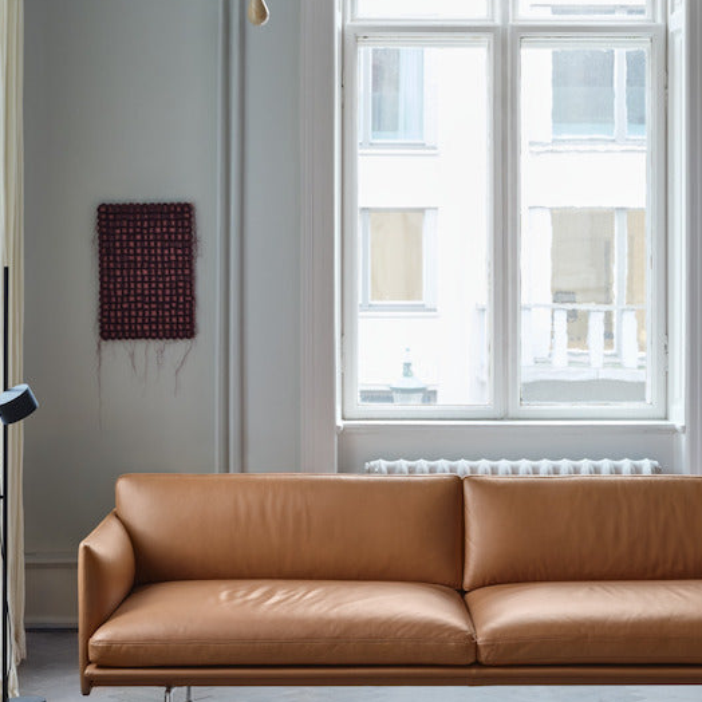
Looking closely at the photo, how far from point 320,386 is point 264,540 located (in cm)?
104

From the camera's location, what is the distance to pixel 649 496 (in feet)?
13.2

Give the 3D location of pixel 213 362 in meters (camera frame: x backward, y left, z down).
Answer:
(-4.96, 0.52, 0.04)

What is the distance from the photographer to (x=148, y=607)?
3.56m

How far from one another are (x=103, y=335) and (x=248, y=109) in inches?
40.3

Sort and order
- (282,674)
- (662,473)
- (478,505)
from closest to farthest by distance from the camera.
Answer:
(282,674) → (478,505) → (662,473)

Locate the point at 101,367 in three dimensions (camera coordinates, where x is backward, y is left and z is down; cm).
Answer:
(-497, 95, 6)

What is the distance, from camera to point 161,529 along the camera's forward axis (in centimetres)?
403

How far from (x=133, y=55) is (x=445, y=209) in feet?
4.43

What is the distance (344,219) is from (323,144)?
0.35 meters

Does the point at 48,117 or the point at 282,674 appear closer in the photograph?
the point at 282,674

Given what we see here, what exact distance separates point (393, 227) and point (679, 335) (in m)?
1.21

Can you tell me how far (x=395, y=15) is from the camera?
521 centimetres

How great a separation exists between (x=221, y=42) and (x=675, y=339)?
209 cm

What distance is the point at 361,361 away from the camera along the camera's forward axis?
522cm

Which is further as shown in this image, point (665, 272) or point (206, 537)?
point (665, 272)

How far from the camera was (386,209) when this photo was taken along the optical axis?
520 centimetres

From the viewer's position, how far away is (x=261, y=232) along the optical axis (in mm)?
4955

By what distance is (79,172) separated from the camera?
497 cm

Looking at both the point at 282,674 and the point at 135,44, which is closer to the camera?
the point at 282,674

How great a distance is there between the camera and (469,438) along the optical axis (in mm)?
5035

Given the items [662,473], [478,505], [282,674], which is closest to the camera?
[282,674]

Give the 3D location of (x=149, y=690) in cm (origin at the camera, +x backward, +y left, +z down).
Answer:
(-415, 64, 109)
